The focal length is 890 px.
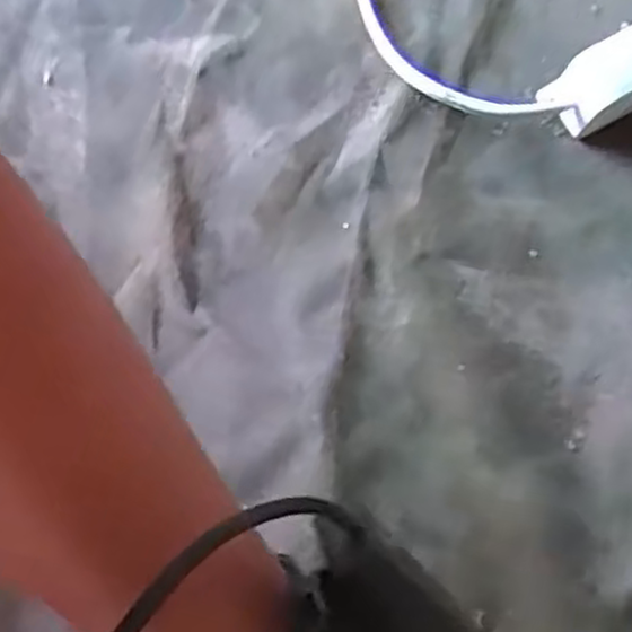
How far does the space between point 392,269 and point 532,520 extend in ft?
0.461

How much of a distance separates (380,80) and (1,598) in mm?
316

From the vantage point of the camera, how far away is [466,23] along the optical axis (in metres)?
0.481

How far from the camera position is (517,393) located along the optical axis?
421 mm

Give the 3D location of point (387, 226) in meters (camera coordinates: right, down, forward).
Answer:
(0.037, -0.045, 0.453)

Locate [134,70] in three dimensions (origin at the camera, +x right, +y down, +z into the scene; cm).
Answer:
(-9.7, -13.1, 48.7)

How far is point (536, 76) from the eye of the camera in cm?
46.1

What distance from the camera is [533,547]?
0.392 metres

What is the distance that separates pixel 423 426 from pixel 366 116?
16.7 cm

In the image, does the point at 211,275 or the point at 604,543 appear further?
the point at 211,275

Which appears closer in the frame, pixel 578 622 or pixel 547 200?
pixel 578 622

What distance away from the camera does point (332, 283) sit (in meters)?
0.443

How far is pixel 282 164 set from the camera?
465 millimetres

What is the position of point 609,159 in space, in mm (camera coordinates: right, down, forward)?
(155, -82, 466)

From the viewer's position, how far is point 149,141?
47.2cm

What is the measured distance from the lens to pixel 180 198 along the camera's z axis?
458 millimetres

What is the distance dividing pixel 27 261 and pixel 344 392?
203 millimetres

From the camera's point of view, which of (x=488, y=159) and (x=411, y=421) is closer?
(x=411, y=421)

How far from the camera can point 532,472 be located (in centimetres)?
40.4

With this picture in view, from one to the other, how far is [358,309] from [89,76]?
0.193m

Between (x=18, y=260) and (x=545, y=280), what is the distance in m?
0.277
